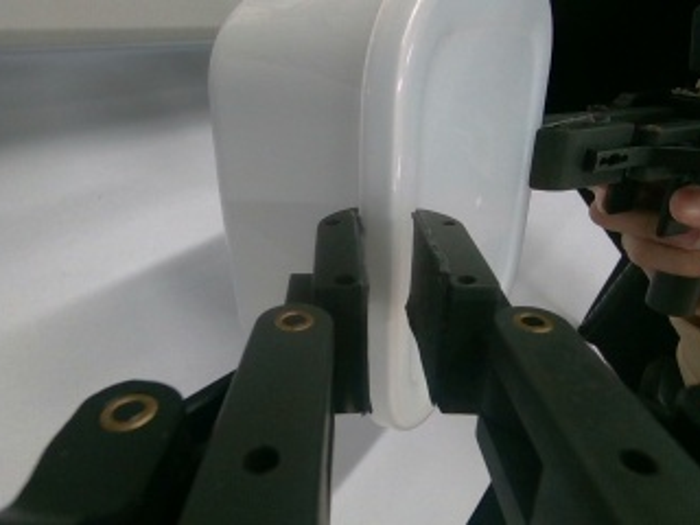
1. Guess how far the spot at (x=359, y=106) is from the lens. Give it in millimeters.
121 mm.
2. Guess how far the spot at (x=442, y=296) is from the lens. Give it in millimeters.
86 mm.
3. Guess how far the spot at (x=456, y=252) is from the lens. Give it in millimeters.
96 mm.
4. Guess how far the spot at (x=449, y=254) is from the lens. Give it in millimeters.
94 mm.
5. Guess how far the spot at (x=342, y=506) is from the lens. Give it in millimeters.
207 mm.
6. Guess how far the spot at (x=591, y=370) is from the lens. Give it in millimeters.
64 mm.
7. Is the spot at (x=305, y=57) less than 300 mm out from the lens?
Yep.
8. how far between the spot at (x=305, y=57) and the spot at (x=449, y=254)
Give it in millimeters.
70 mm.
